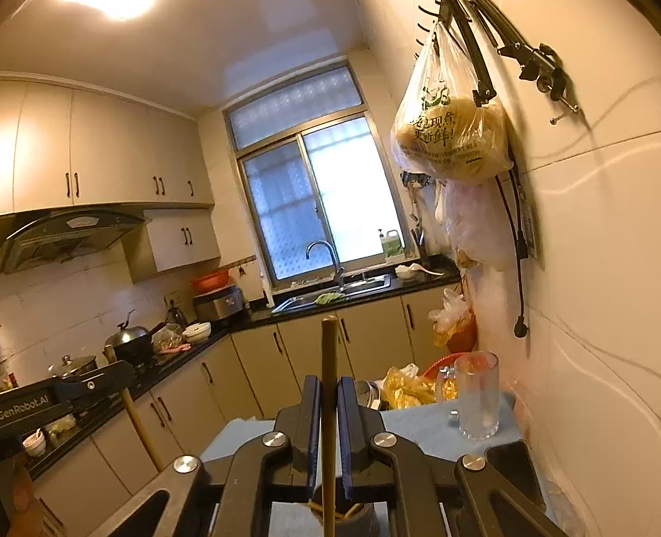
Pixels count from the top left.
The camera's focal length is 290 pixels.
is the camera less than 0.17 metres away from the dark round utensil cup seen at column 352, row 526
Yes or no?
no
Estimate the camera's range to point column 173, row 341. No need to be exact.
about 1.5 metres
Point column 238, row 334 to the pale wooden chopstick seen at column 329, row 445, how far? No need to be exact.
about 1.7 metres
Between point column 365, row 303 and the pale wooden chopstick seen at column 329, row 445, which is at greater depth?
point column 365, row 303
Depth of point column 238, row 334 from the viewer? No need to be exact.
about 1.7 metres
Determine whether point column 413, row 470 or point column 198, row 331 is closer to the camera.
point column 413, row 470
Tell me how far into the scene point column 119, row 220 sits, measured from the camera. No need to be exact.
about 1.2 metres
